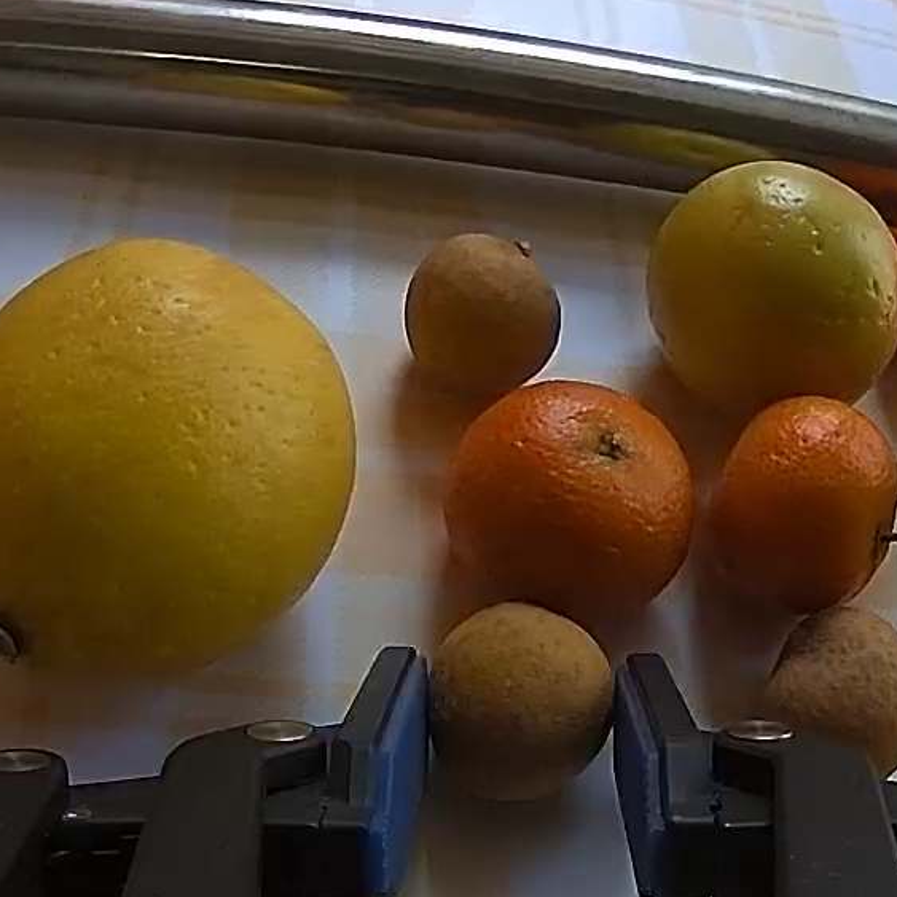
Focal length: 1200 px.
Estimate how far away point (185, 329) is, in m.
0.141
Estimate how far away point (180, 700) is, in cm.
16.4
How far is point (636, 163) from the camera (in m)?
0.240
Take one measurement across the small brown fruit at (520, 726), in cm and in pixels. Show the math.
Real span ~ 2.7 cm
Edges: (520, 603), (520, 799)
Span in pixels = 799 - 603 = 196 px
